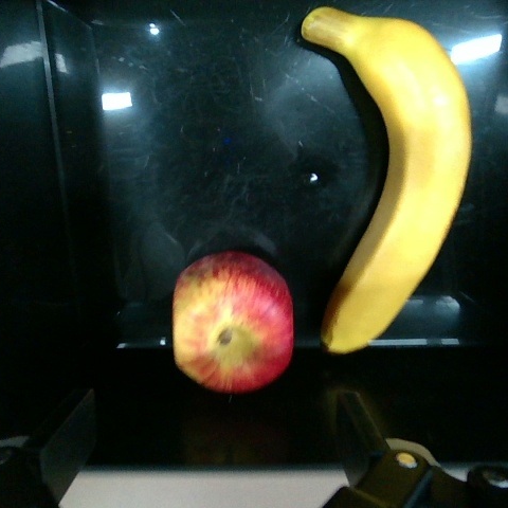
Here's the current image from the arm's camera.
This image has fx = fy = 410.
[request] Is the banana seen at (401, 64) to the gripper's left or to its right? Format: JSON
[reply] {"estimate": "right"}
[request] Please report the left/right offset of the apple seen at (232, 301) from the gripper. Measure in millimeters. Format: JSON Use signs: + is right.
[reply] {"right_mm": 6}
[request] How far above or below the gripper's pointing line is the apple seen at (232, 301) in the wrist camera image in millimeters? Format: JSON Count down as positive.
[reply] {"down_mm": -39}
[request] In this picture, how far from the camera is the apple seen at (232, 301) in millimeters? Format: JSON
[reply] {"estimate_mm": 196}
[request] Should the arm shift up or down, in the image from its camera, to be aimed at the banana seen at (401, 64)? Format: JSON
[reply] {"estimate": "up"}
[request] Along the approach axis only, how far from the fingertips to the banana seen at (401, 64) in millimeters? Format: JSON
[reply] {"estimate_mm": 43}
